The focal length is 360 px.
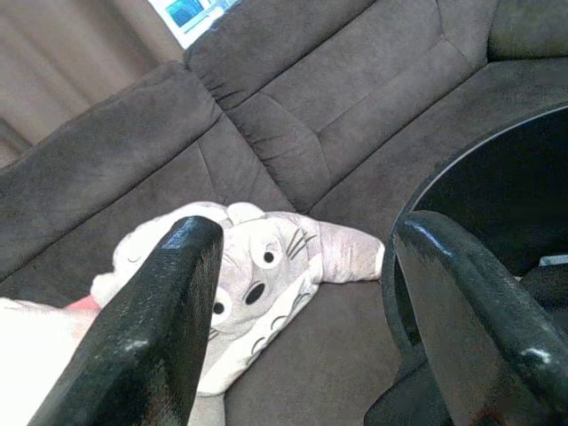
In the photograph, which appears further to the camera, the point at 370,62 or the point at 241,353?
the point at 370,62

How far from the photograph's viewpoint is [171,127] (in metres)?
0.836

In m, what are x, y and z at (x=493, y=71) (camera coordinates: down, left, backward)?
(-0.343, -0.509, -0.880)

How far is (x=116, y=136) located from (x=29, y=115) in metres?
0.379

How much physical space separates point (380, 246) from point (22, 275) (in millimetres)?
806

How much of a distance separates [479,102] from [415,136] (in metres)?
0.156

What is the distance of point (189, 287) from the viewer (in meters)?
0.069

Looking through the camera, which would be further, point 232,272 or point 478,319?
point 232,272

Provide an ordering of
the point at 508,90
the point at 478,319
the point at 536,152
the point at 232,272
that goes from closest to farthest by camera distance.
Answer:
the point at 478,319, the point at 536,152, the point at 232,272, the point at 508,90

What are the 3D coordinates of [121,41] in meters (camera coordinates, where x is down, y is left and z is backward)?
(-0.470, 0.460, -0.992)

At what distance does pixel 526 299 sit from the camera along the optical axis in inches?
2.46

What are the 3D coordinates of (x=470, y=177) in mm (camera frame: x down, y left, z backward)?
(-30, -167, -324)

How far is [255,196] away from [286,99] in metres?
0.245

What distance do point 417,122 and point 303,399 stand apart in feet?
2.217

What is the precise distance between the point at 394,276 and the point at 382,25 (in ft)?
2.594

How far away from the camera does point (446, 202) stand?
331mm

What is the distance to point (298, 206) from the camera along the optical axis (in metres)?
0.906

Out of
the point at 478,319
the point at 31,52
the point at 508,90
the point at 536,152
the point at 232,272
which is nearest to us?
the point at 478,319

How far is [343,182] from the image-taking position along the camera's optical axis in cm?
87.8

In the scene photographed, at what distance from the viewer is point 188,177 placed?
0.846m

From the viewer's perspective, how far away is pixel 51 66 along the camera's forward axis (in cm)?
96.2

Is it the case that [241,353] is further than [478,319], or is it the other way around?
[241,353]

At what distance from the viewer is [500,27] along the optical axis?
890mm
